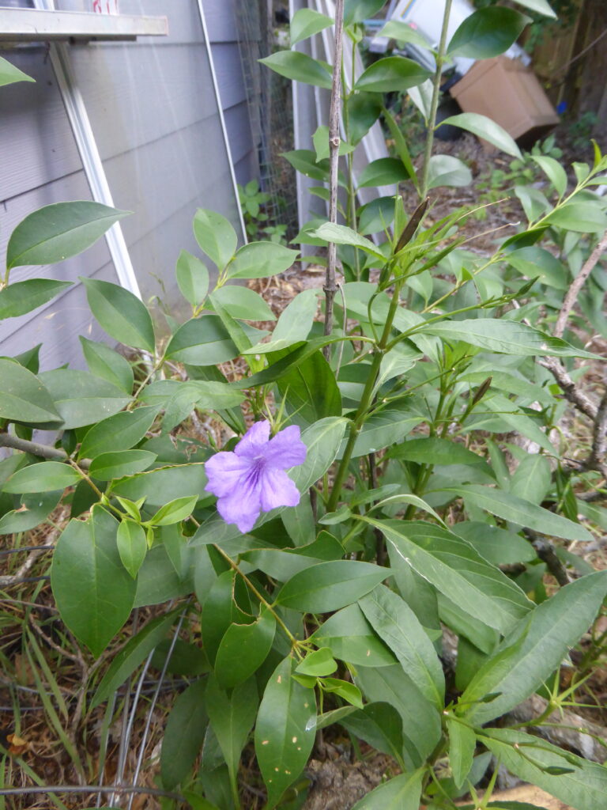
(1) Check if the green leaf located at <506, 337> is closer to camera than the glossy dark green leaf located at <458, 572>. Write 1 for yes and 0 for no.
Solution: 1
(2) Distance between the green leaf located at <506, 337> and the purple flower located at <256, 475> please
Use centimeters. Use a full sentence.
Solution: The green leaf located at <506, 337> and the purple flower located at <256, 475> sit about 13.6 cm from each other.
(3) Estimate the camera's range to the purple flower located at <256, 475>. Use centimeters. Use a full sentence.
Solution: Measured from the camera, the purple flower located at <256, 475> is 33.8 cm away.
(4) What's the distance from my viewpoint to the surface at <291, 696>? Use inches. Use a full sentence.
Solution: The surface at <291, 696> lies at roughly 13.8 in from the camera.
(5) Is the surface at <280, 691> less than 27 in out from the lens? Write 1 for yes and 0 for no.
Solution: 1
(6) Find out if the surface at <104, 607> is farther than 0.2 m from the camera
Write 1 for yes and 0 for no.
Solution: 1
